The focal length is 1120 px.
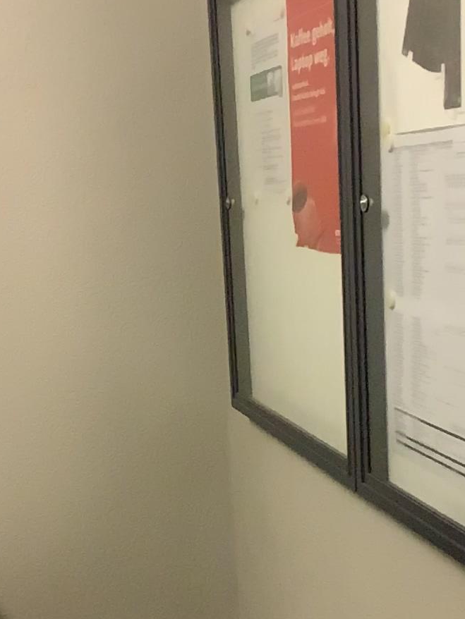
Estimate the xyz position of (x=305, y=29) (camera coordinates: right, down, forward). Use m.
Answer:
(0.15, -0.58, 2.37)

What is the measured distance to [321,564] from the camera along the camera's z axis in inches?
103

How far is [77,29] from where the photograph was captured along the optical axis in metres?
3.16

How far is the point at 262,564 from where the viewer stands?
122 inches

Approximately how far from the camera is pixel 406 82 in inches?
75.0

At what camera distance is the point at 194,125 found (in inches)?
128

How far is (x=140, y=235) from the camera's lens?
10.7ft

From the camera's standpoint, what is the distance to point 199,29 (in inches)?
125

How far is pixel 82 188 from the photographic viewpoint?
3.21 meters

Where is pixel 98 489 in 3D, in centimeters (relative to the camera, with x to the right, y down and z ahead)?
(-40, 53, 330)

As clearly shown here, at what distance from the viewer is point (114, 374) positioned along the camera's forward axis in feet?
10.8

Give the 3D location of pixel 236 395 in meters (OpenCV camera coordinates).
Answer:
(0.01, 0.24, 3.16)
